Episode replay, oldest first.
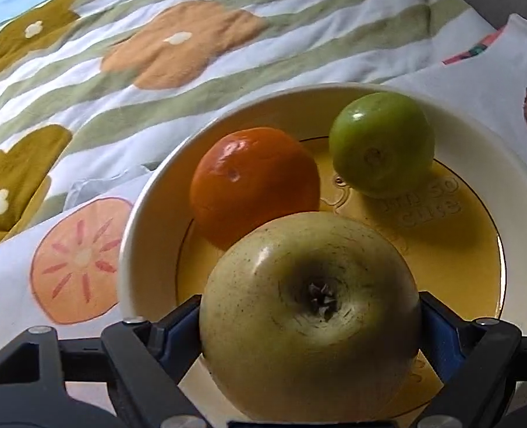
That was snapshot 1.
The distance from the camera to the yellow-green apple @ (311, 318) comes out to 11 cm.
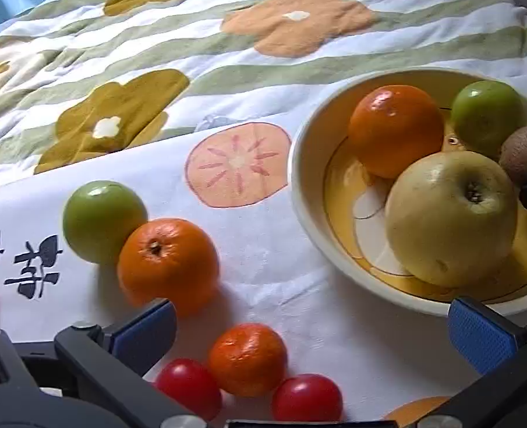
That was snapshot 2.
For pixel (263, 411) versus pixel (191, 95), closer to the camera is pixel (263, 411).
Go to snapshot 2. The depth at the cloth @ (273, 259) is 26 cm.
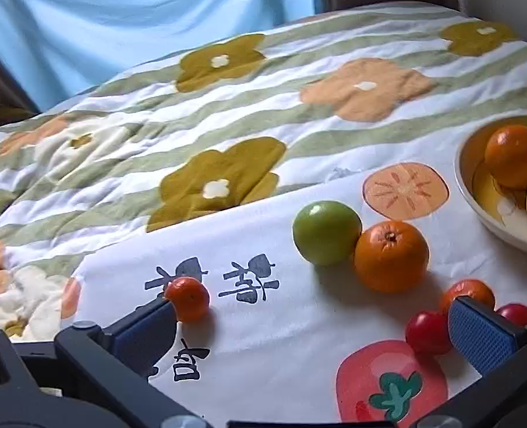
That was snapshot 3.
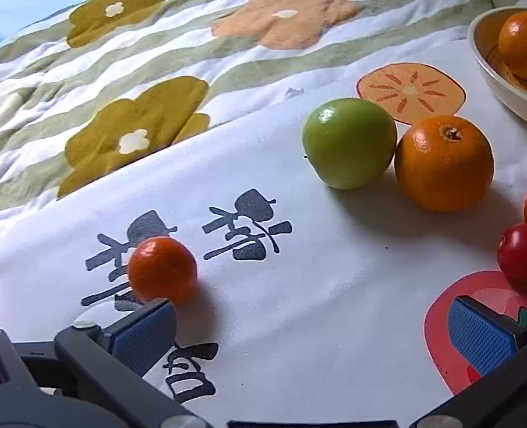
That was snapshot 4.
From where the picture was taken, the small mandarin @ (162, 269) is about 21 cm away.
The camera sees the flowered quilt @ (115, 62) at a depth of 81 cm.
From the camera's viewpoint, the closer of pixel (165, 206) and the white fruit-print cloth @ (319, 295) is the white fruit-print cloth @ (319, 295).
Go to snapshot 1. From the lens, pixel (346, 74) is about 57 cm away.
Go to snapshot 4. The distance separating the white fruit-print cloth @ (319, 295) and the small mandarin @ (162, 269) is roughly 8 cm.
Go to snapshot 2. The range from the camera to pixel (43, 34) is 96 cm.
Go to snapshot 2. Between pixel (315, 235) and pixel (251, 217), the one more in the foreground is pixel (315, 235).
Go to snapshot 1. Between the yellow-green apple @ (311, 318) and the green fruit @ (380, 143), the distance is 11 cm.
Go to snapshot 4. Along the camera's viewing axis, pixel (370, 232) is 24 cm out.
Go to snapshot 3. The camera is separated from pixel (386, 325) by 31 cm.
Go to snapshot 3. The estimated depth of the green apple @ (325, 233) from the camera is 34 cm.
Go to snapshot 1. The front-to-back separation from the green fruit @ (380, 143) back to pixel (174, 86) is 44 cm.
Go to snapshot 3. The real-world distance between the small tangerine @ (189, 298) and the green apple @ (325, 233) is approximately 12 cm.
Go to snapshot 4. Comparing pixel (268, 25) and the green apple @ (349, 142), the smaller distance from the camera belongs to the green apple @ (349, 142).
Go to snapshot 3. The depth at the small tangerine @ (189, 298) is 34 cm.
